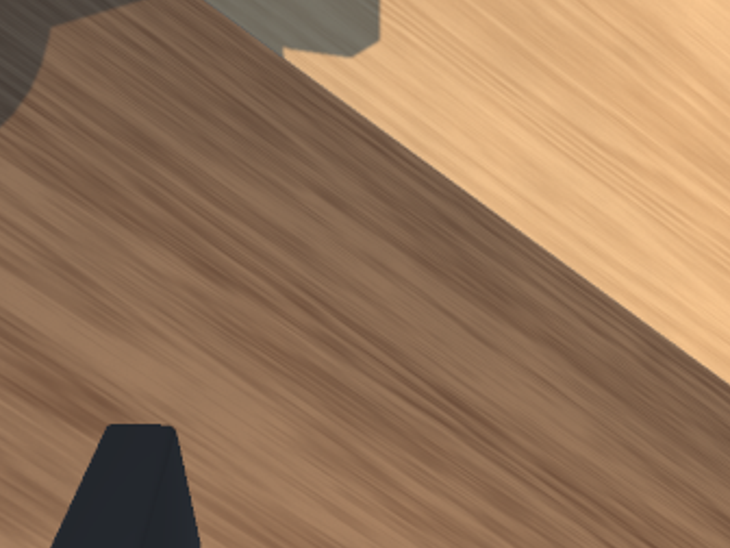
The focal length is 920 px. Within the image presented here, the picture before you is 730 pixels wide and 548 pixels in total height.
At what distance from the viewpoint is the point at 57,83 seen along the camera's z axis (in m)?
0.384

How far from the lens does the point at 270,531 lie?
30.3 centimetres

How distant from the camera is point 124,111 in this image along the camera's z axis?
1.285ft

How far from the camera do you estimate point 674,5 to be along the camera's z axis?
0.278 meters
